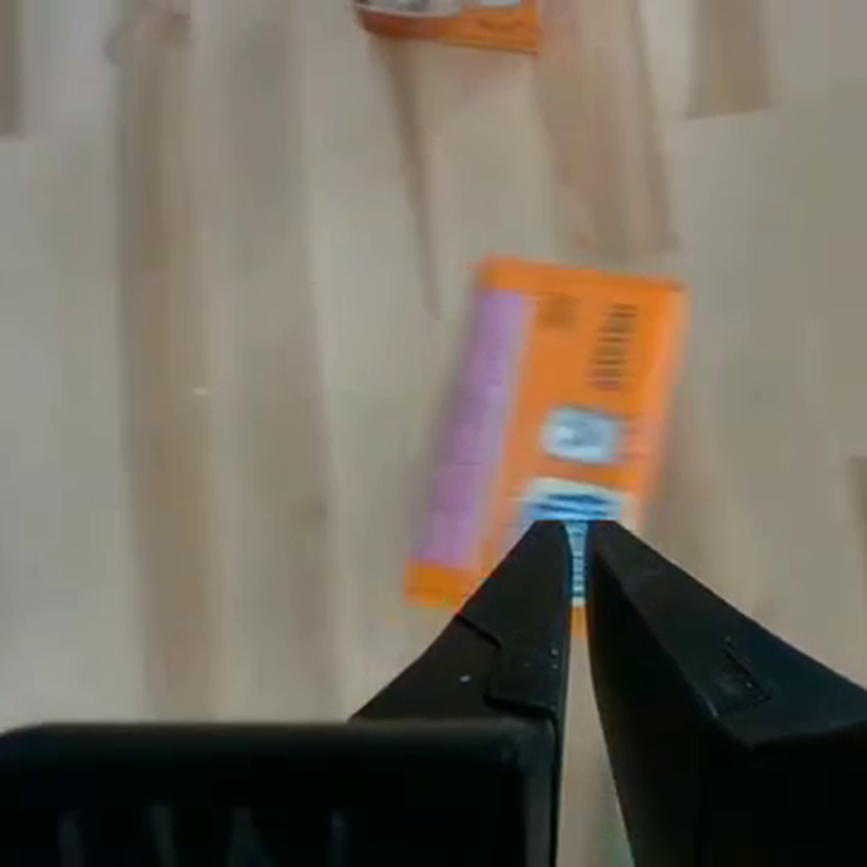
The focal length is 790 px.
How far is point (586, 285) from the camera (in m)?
0.153
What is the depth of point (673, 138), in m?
0.285
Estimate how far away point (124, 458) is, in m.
0.289
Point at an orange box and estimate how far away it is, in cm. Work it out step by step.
Location: (559, 405)
Endpoints: (448, 417), (656, 468)
Size in pixels = sqrt((656 - 448)**2 + (468 - 417)**2) = 214 px
Actual size ~ 4.1 cm
Depth = focal length * actual size / size in pixels = 790 * 4.1 / 214 = 15.1 cm
